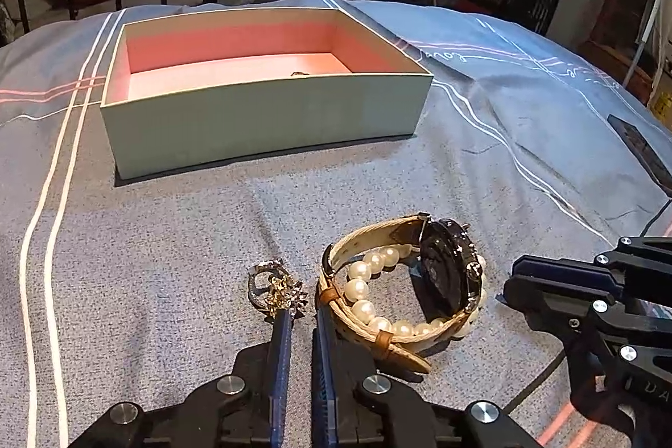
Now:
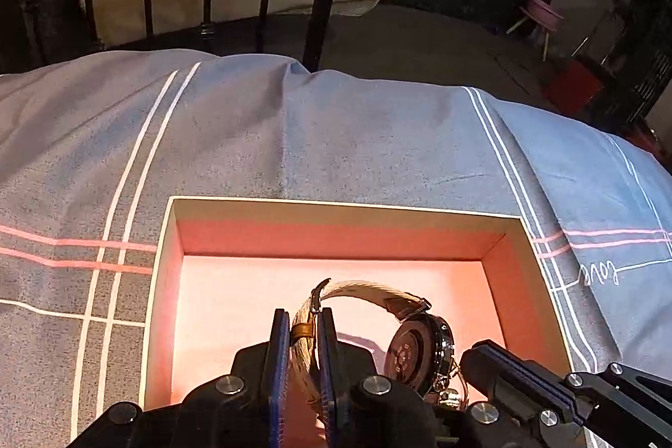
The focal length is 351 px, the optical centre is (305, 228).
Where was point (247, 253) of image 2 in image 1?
[170, 63]
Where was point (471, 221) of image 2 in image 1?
[304, 14]
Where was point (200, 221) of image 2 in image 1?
[140, 39]
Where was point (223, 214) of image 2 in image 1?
[153, 30]
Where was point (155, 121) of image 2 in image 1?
[103, 36]
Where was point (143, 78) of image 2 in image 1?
[90, 23]
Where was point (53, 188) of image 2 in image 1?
[41, 70]
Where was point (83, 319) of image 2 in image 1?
[67, 108]
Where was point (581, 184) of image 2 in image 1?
[424, 26]
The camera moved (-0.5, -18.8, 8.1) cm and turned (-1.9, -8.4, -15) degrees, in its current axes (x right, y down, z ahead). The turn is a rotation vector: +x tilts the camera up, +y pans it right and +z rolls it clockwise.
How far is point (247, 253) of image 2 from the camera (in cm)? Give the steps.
In image 1: (170, 63)
Lens distortion: too large to triangulate
Estimated depth ≈ 19.2 cm
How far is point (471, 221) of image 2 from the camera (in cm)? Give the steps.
In image 1: (304, 14)
Lens distortion: too large to triangulate
Estimated depth ≈ 18.2 cm
